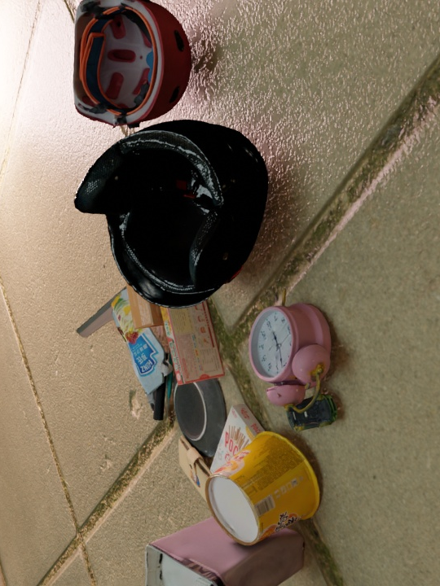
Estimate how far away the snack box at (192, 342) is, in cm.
123.0
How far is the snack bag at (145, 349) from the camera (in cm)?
139.7
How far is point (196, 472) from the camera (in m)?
1.303
